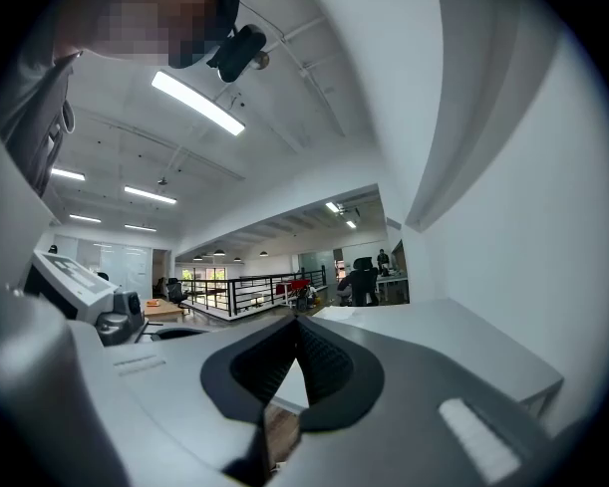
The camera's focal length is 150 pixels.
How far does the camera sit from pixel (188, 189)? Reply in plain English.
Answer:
Roughly 11.1 feet.
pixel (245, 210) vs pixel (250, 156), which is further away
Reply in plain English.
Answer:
Pixel (245, 210), I'd say.
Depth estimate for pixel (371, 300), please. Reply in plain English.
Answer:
The depth is 7.0 feet.
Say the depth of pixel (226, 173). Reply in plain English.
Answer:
9.8 feet, roughly.
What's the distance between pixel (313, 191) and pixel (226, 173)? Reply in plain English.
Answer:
Just about 7.0 feet.
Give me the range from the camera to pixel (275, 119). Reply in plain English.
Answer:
5.9 feet from the camera.
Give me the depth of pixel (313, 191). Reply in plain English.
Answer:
Depth: 7.7 feet.
